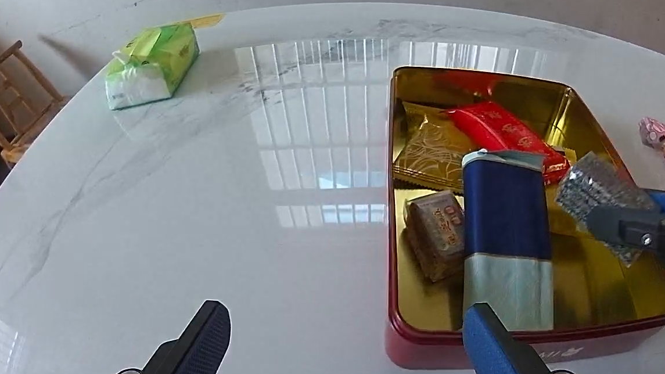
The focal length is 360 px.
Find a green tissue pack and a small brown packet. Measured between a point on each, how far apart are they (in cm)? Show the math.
Green tissue pack: pixel (152, 66), depth ≈ 35.5 cm
Small brown packet: pixel (437, 226), depth ≈ 20.8 cm
Gap across the image ≈ 33.4 cm
Depth gap = 35.5 - 20.8 = 14.7 cm
Distance = √(gap across the image² + depth gap²) = √(33.4² + 14.7²) = 36.5 cm
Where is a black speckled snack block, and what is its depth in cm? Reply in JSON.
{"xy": [590, 188], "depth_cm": 15.5}
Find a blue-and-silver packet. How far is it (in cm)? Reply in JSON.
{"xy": [506, 234], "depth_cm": 18.5}
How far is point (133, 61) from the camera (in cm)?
34.6
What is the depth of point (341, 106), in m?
0.344
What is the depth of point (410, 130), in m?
0.286
